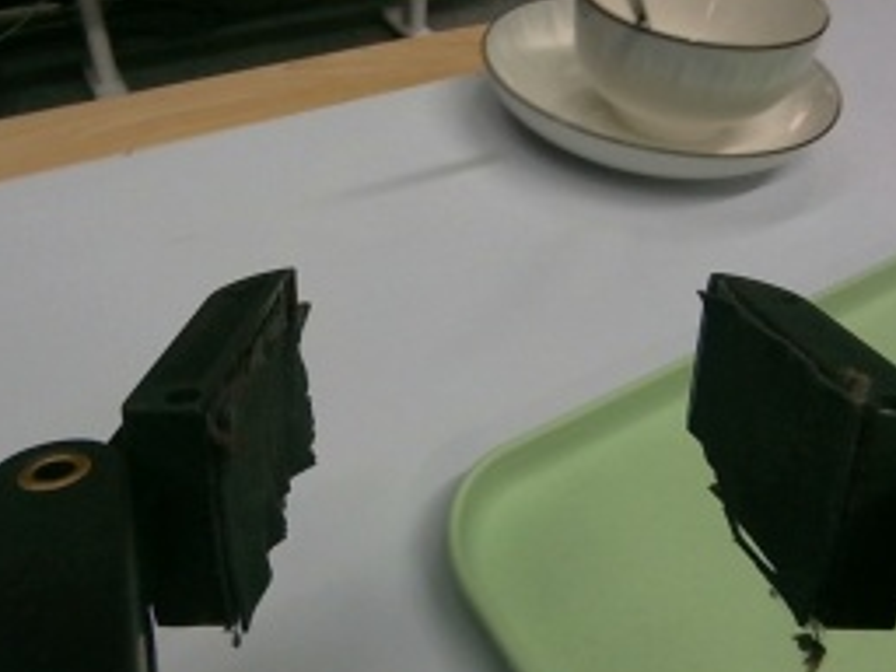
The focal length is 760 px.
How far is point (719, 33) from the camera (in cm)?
39.0
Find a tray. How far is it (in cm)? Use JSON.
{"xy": [628, 610], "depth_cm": 20.2}
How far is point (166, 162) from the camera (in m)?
0.36
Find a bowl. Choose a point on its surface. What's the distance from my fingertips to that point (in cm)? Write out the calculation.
Where the fingertips would meet: pixel (495, 355), depth: about 11.4 cm
Bowl: pixel (701, 68), depth: about 32.1 cm
Ahead = object depth - fingertip depth = 32.1 - 11.4 = 20.7 cm
Right of the fingertips: about 10.5 cm
Down from the fingertips: about -10.8 cm
Total distance = sqrt(ahead^2 + right^2 + down^2) = sqrt(20.7^2 + 10.5^2 + (-10.8)^2) = 25.6 cm
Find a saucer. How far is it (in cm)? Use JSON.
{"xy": [726, 148], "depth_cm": 35.5}
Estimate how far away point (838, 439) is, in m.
0.07
